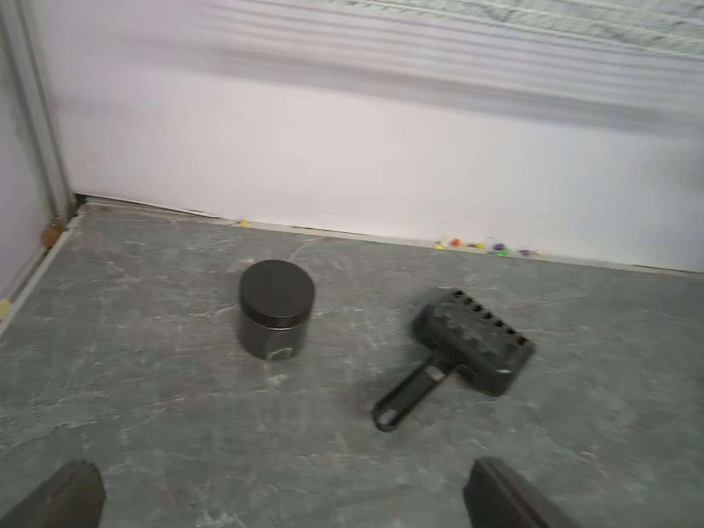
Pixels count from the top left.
Is the distance from the camera to the spot at column 680, row 290 smaller than the distance from the camera to the spot at column 450, row 339?
No.

Depth reading at the spot at column 281, row 238 (cm)? Digits only.
49.0

Tell me whether the spot at column 170, row 63 is closer to the camera than the spot at column 266, row 281.
No.

